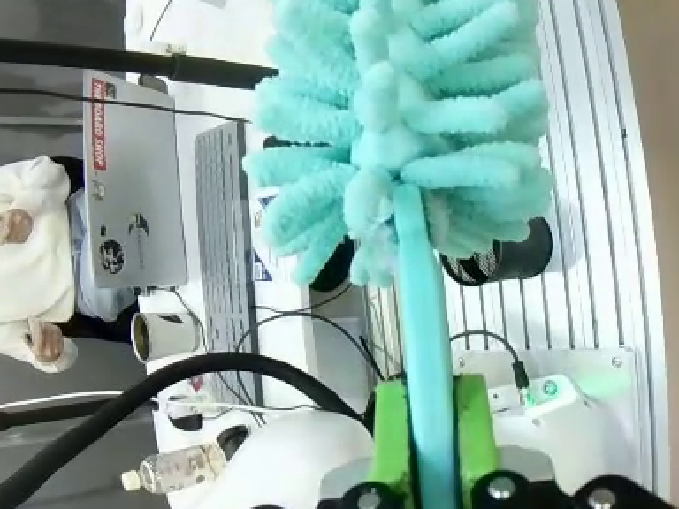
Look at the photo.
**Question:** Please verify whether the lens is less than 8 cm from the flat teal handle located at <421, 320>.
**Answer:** no

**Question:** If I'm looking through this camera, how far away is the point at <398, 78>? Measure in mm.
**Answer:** ~135 mm

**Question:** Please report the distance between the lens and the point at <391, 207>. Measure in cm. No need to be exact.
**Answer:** ~14 cm

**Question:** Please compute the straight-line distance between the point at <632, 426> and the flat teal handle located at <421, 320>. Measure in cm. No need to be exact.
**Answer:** ~45 cm

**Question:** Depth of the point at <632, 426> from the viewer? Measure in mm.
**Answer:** ~494 mm

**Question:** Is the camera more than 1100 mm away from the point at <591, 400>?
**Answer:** no

